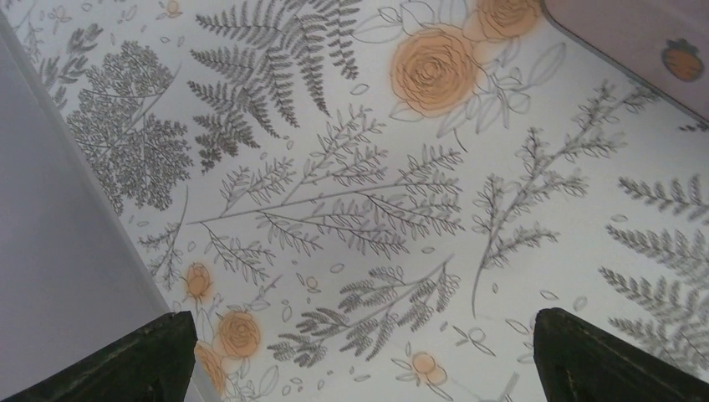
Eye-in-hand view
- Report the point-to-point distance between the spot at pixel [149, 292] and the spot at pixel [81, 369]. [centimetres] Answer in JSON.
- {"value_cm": 18.2}
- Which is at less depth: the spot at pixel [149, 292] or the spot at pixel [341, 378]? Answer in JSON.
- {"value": "spot at pixel [341, 378]"}
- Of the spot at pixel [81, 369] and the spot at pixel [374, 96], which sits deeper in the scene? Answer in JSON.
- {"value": "spot at pixel [374, 96]"}
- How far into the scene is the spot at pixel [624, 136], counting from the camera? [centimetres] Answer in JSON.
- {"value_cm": 14.6}
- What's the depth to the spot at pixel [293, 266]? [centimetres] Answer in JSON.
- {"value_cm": 19.3}
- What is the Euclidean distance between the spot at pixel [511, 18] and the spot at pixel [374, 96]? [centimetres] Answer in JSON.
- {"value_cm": 6.9}
